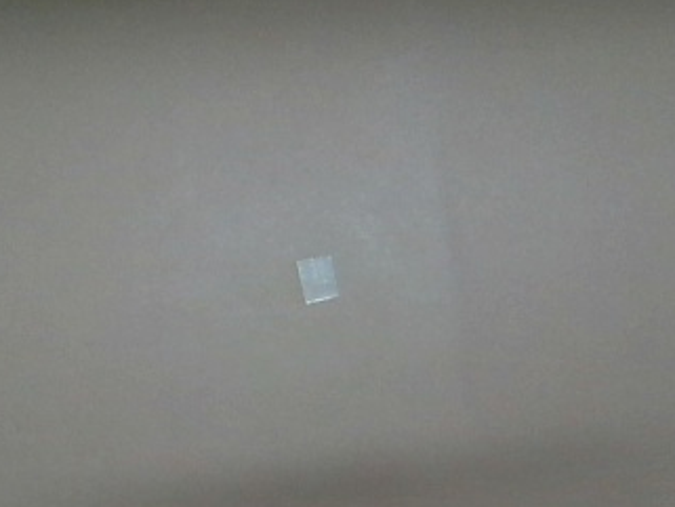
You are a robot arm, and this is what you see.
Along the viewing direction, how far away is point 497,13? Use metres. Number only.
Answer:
0.579
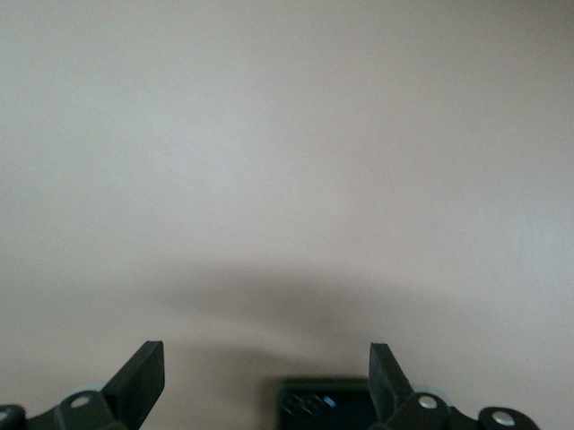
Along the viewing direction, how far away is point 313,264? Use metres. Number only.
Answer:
0.235
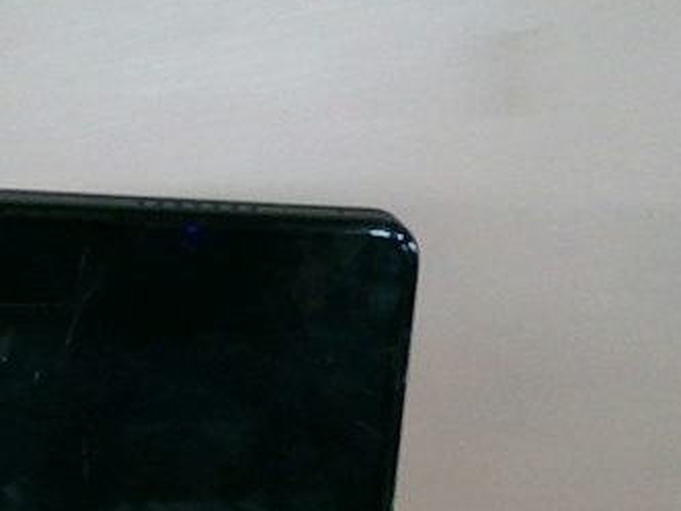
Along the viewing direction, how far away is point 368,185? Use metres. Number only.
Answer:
0.287
